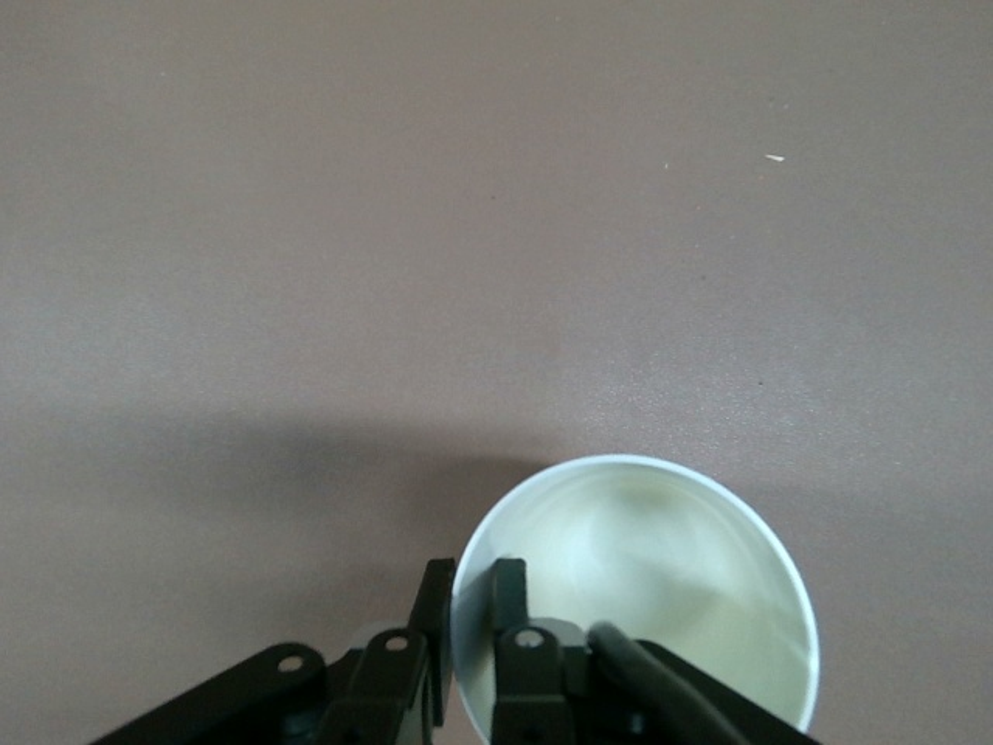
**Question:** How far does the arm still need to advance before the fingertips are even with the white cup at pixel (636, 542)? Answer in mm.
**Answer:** 28mm

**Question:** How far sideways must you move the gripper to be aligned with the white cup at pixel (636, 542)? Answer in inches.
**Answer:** 2.2in right

